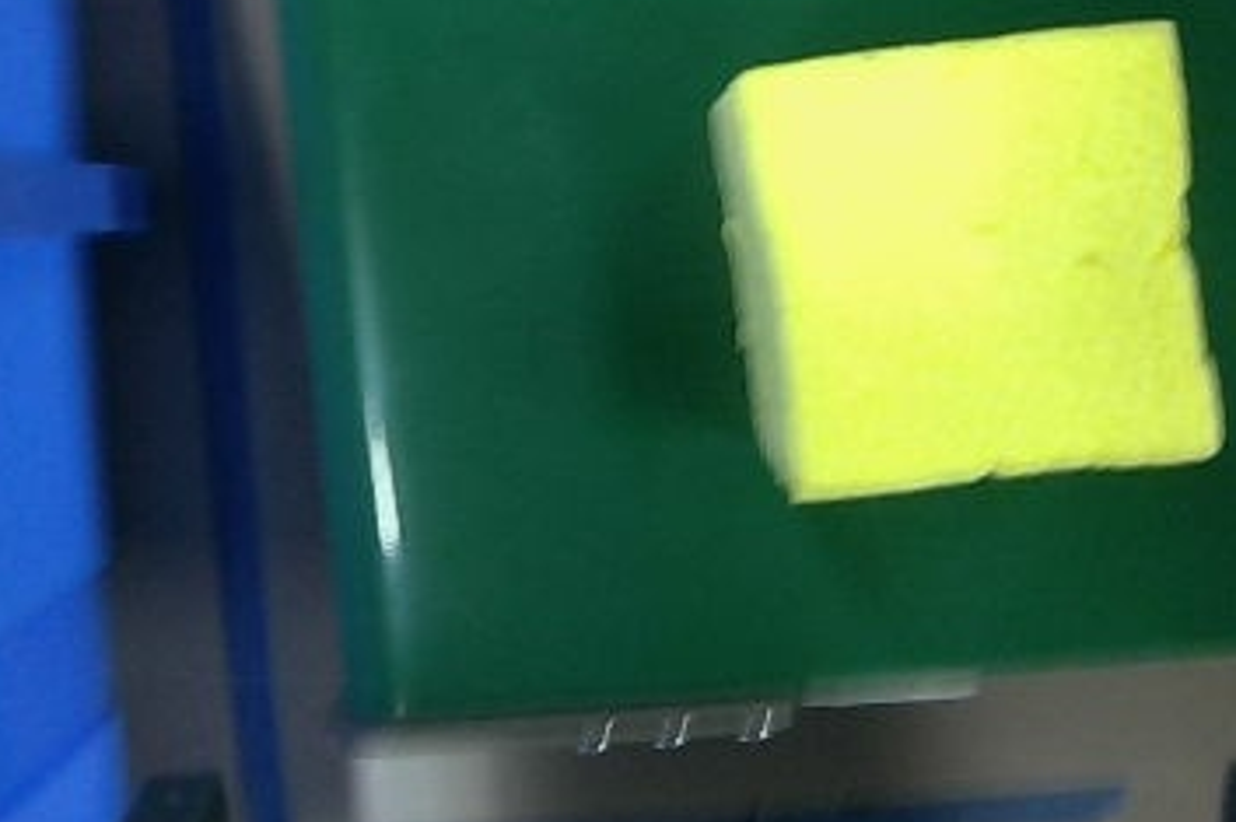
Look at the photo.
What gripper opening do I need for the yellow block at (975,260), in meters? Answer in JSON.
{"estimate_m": 0.073}
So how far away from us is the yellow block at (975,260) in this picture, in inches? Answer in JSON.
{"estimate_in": 10.1}
